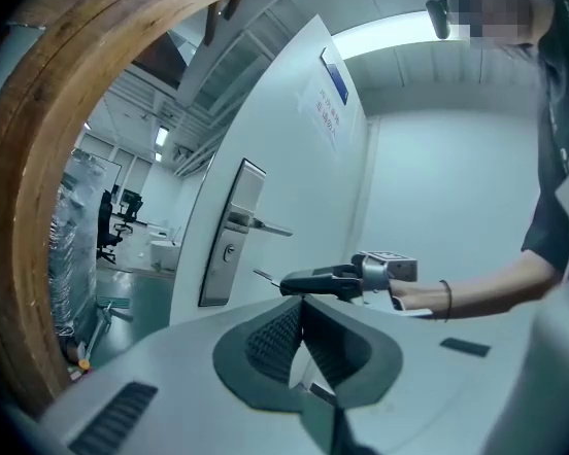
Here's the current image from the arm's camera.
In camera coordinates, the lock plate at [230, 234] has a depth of 34 cm.
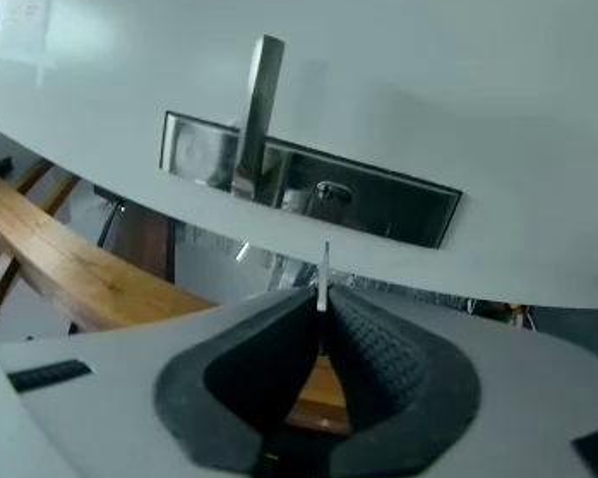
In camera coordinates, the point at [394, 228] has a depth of 27 cm.
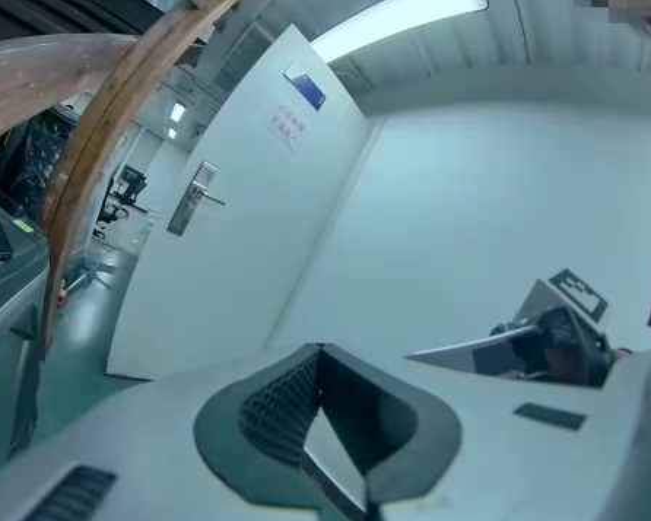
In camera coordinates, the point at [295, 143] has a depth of 108 cm.
